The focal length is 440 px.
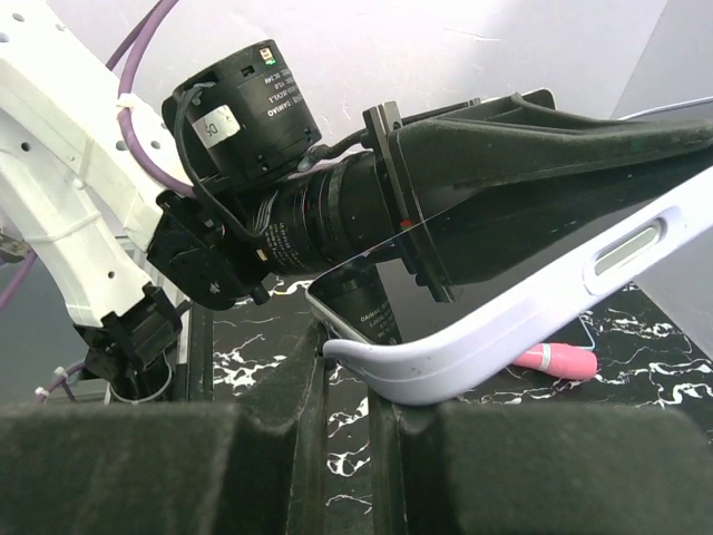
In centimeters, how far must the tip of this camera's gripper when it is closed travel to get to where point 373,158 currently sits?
7.7

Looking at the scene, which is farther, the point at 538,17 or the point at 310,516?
the point at 538,17

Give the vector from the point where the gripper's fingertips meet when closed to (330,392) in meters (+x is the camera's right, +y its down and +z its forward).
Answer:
(-0.031, 0.128, 0.384)

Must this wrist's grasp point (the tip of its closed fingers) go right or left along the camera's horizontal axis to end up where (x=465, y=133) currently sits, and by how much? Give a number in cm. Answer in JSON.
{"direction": "right", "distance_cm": 3.4}

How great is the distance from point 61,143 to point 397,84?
1.647 feet

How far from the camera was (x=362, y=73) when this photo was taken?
0.63m

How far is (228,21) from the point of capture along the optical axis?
0.55 metres

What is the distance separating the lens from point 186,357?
0.55m

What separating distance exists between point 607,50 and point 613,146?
2.464 feet

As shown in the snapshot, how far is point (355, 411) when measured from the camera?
51.7 cm

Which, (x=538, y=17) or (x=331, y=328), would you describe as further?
(x=538, y=17)

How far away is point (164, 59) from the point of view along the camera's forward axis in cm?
56.1

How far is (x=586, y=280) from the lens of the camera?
8.2 centimetres

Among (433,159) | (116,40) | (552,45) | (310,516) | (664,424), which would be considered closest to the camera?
(664,424)

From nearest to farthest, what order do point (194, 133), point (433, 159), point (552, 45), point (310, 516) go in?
point (310, 516) < point (433, 159) < point (194, 133) < point (552, 45)

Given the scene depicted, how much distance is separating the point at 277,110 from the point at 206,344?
0.44 meters

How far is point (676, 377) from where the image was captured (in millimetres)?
606

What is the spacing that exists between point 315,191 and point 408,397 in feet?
0.48

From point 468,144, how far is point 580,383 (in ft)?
1.82

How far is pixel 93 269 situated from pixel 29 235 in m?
0.05

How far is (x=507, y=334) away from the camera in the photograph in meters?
0.08

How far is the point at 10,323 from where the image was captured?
563mm

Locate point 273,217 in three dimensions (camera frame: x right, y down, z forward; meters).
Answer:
(-0.043, -0.028, 0.227)

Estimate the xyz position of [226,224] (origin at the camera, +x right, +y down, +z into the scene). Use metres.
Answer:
(-0.072, -0.026, 0.240)

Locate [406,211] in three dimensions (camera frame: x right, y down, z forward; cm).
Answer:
(1.8, -2.2, 15.7)

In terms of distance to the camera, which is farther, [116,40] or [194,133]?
[116,40]

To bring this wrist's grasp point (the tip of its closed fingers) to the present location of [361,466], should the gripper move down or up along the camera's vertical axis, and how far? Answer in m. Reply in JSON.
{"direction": "down", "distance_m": 0.189}
